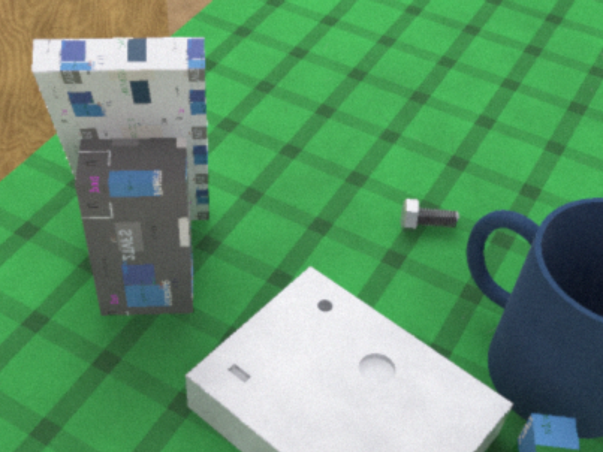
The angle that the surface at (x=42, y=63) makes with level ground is 23 deg.
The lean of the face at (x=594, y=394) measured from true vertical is 0 deg.
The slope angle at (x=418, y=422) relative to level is 0 deg.
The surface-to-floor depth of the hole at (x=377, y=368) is 5 millimetres.
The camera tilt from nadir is 43 deg.
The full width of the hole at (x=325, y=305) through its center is 9 millimetres.
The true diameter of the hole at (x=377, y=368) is 20 millimetres.
